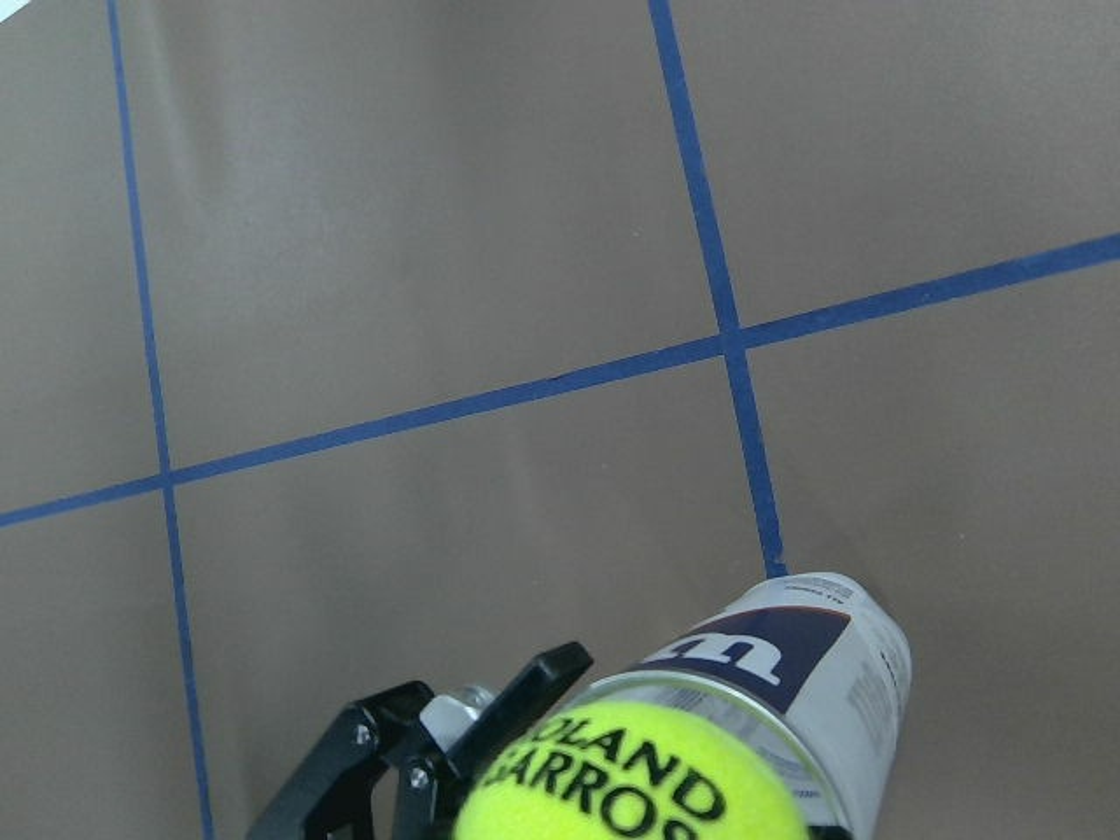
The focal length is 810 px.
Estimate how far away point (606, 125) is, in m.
0.413
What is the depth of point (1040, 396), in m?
0.326
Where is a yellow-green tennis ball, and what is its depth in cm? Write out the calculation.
Pixel: (604, 770)
Opposite edges: (487, 770), (772, 770)
Size in the image = 772 - 487 = 285 px
Physical size ~ 4.8 cm
Distance from the camera = focal length * physical size / size in the image = 810 * 4.8 / 285 = 13.6 cm
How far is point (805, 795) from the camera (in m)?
0.176
